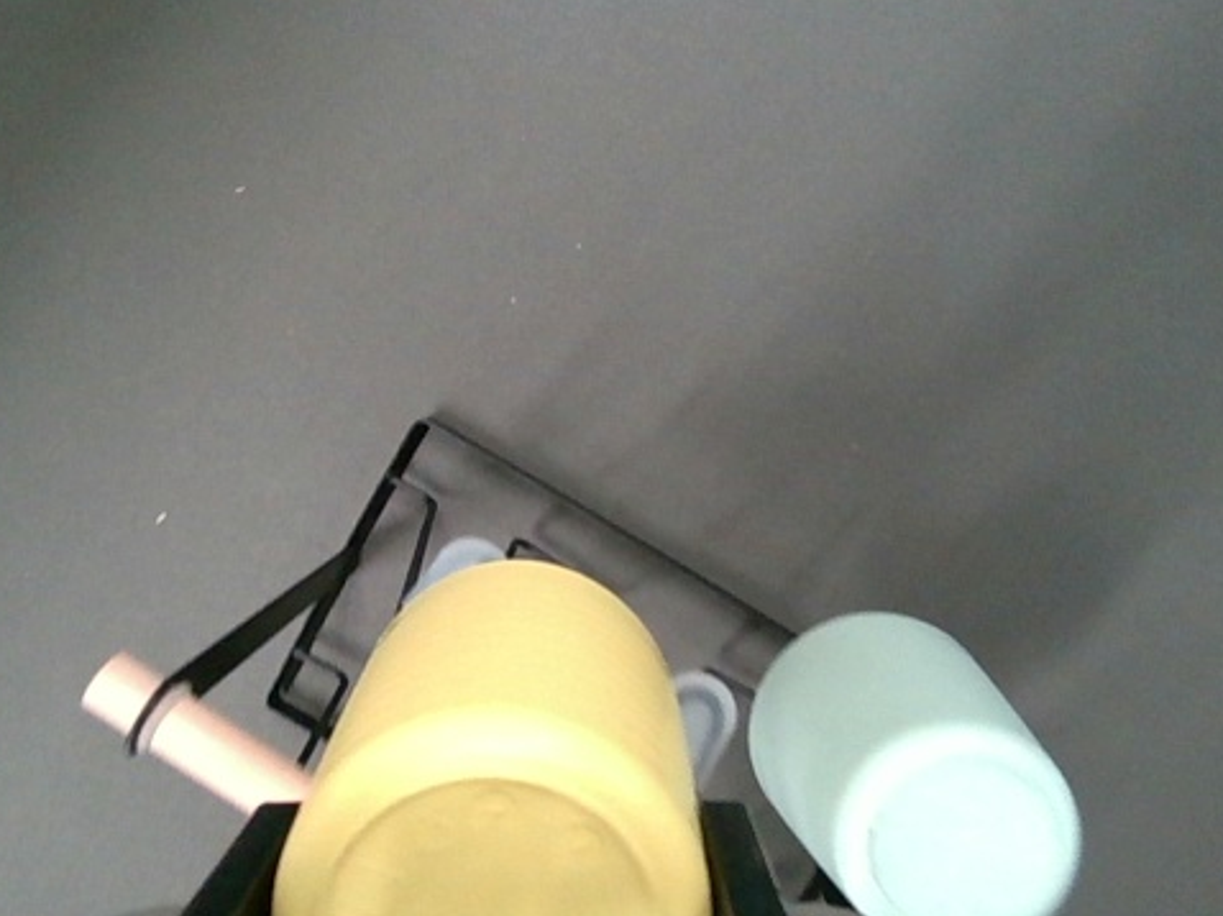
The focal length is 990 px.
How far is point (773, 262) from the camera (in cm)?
36.2
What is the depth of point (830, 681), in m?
0.28
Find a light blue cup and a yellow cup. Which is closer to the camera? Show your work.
Light blue cup: pixel (894, 758), depth ≈ 22.9 cm
Yellow cup: pixel (492, 899), depth ≈ 12.8 cm
Depths: 12.8 < 22.9
Closer: yellow cup
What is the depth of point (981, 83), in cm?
34.9
